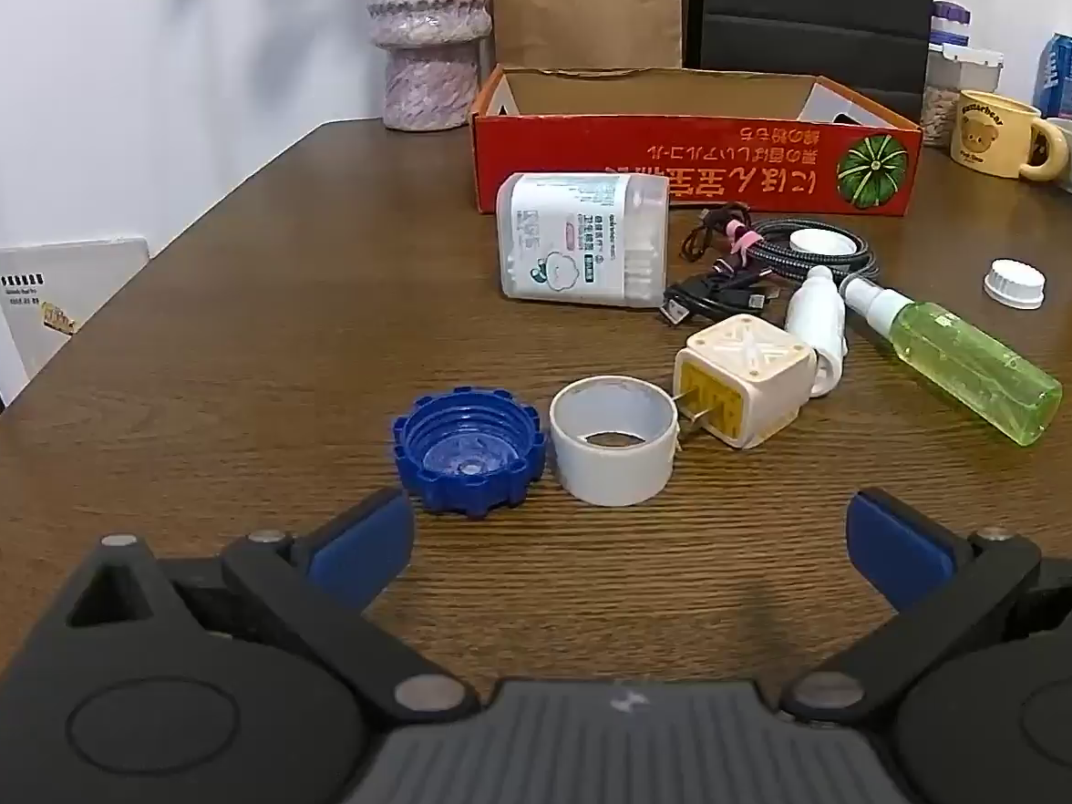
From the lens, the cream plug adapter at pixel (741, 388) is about 244 millimetres away.
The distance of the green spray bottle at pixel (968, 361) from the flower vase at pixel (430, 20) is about 582 millimetres.
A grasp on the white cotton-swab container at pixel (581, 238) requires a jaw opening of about 84 millimetres.
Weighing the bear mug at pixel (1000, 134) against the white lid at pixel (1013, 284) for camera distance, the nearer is the white lid.
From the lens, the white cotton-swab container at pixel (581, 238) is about 328 millimetres away.
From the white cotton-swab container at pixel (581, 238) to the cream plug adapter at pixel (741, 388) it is 124 millimetres.
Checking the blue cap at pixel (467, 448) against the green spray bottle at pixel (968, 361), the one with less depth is the blue cap.
